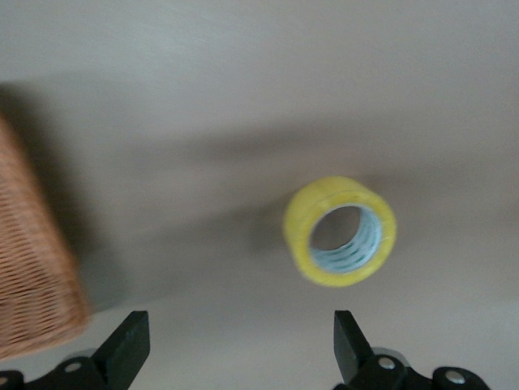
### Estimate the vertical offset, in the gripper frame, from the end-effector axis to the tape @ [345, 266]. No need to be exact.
The gripper's vertical error to the tape @ [345, 266], expressed in its own frame, is 25 mm down.

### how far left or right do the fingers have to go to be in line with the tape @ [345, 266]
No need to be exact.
99 mm right, roughly.

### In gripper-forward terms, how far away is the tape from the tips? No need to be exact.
Approx. 171 mm.

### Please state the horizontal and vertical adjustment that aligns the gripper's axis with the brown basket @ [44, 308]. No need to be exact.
The gripper should go 192 mm left and 51 mm down.

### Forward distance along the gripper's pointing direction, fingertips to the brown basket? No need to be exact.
Something like 121 mm.

